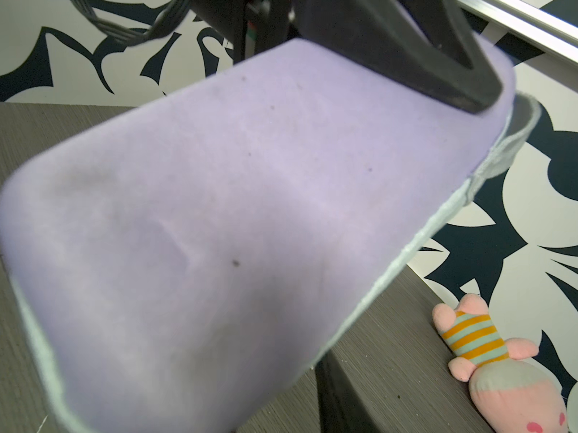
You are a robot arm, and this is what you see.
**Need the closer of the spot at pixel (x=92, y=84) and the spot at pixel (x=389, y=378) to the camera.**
the spot at pixel (x=389, y=378)

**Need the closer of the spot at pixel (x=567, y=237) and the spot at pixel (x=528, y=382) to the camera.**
the spot at pixel (x=528, y=382)

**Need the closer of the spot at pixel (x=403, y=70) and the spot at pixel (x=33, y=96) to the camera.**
the spot at pixel (x=403, y=70)

